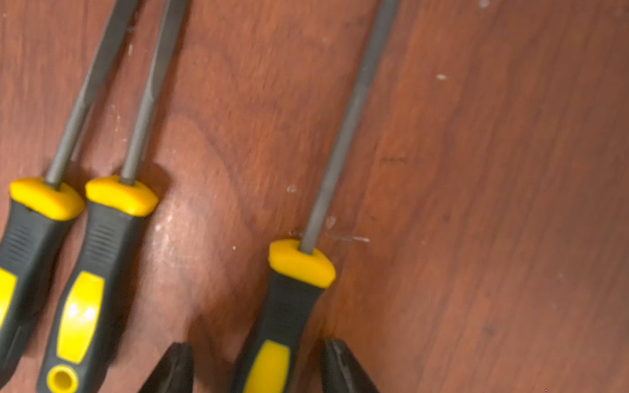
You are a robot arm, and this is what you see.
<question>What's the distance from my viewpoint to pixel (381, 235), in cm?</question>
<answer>Maybe 9.4 cm.</answer>
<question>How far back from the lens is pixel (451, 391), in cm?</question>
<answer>Roughly 10.6 cm.</answer>
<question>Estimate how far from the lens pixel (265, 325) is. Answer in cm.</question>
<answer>Looks like 8.5 cm.</answer>
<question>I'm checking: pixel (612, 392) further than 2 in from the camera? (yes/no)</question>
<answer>yes</answer>
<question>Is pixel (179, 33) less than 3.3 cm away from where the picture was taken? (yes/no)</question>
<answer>no</answer>
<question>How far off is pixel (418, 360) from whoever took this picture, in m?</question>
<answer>The camera is 0.103 m from pixel (418, 360).</answer>
